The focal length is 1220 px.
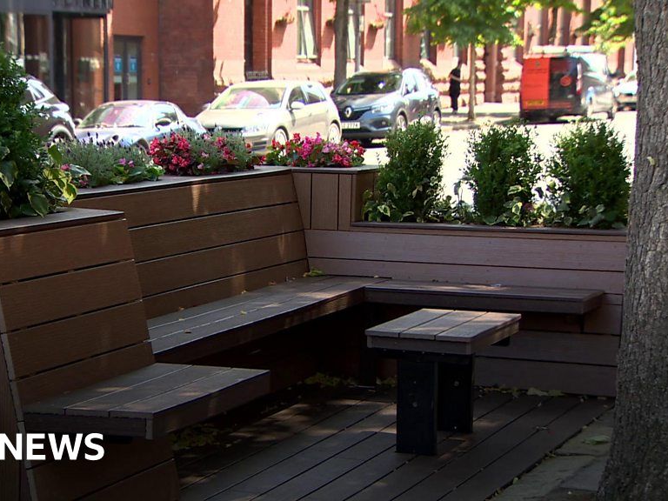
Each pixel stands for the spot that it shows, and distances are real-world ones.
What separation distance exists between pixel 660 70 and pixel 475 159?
10.5ft

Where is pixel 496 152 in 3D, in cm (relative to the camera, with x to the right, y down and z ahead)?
(104, -63, 792)

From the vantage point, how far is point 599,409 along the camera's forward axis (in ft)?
23.6

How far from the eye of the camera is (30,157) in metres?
4.97

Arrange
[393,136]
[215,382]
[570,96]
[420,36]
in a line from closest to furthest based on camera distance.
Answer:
[215,382] < [393,136] < [570,96] < [420,36]

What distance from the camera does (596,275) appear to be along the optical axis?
7463mm

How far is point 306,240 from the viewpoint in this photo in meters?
8.23

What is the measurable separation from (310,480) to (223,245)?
2027 mm

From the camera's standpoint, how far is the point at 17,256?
460 centimetres

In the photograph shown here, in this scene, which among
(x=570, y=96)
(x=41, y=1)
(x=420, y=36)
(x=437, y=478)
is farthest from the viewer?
(x=420, y=36)

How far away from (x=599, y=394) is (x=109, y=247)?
3.58 m

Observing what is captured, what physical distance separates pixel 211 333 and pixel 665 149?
7.91 ft

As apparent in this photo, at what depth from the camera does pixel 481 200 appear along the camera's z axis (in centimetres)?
787

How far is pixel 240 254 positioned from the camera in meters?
7.49

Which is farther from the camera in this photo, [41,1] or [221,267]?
[41,1]

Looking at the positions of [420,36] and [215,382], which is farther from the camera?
[420,36]

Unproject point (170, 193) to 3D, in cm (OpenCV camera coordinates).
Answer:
(-92, -32, 685)

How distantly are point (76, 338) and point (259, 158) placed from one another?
372 centimetres

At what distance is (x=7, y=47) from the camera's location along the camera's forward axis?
27.1 m

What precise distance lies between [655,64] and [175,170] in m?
3.46

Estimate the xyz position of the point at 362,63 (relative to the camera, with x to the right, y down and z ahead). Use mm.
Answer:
(903, -5973, 39213)

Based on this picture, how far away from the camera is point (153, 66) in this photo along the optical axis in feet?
108

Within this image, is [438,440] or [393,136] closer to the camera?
[438,440]
